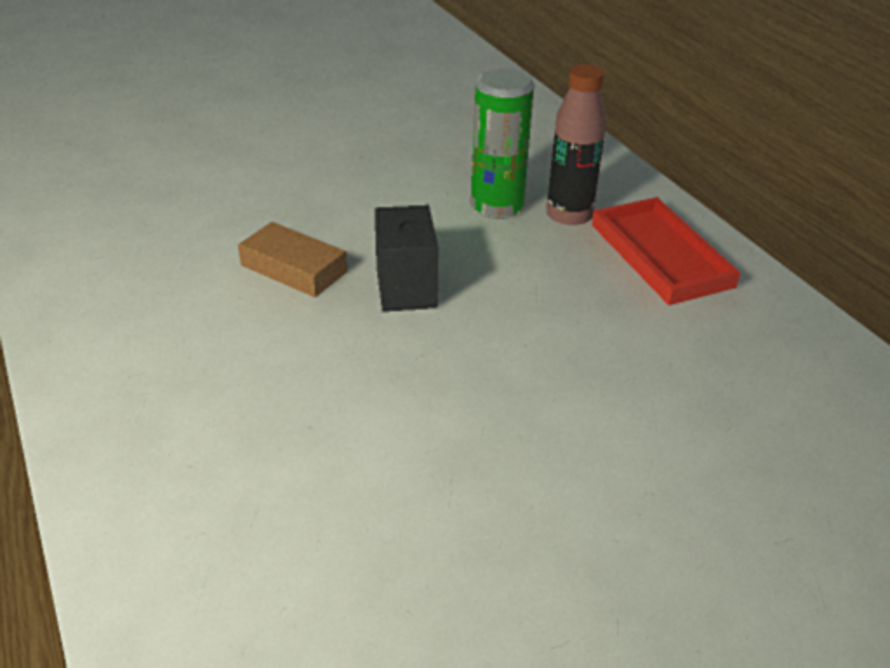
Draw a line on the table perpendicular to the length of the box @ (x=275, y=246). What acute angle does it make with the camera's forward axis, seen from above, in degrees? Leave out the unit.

33

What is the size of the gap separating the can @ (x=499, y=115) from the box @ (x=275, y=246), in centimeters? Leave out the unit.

15.3

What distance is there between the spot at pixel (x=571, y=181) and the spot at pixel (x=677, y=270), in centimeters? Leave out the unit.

12.9

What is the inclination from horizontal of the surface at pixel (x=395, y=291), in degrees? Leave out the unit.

90

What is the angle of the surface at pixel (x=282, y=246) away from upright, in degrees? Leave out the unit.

90

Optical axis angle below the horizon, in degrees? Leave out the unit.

40

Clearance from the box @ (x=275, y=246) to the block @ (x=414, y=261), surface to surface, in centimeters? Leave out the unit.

2.6

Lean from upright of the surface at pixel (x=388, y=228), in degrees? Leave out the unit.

90

